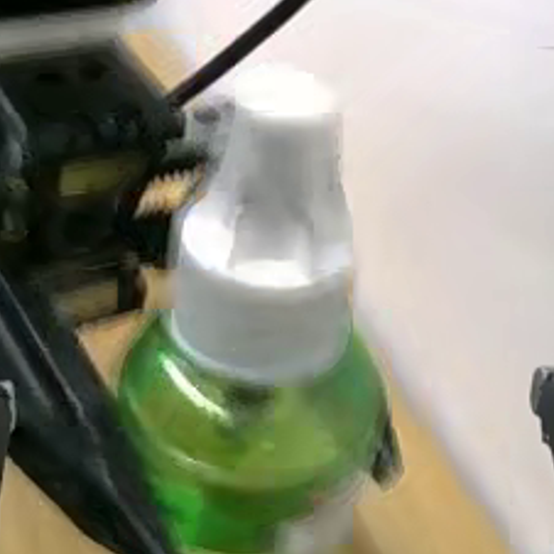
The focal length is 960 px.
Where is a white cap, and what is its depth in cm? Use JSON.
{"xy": [263, 248], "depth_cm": 14.7}
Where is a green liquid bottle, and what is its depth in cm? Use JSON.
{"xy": [253, 395], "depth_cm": 16.0}
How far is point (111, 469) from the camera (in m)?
0.17
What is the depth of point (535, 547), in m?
0.40
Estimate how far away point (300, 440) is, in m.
0.16
